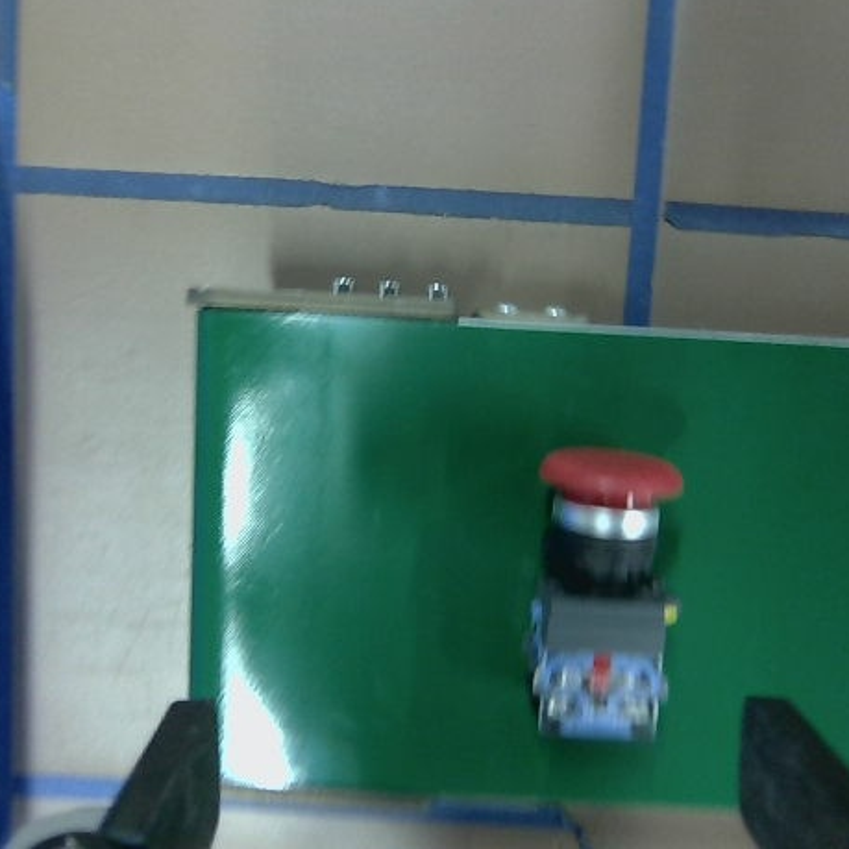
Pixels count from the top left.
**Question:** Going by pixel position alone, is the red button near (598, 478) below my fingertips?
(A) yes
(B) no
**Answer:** (B)

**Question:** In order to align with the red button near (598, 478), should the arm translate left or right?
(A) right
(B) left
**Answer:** (A)

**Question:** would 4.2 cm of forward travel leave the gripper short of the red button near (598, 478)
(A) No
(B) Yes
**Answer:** (B)

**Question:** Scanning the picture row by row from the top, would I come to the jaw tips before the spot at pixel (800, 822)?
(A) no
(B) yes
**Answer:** (B)

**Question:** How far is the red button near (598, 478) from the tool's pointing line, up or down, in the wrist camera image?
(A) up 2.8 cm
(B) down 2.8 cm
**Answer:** (A)

